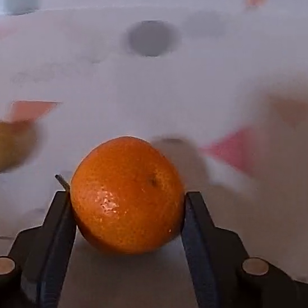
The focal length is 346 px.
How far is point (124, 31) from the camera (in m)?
0.201
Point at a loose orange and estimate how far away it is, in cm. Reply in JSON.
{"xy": [129, 194], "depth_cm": 9.9}
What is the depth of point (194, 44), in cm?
18.9
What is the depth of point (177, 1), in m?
0.211
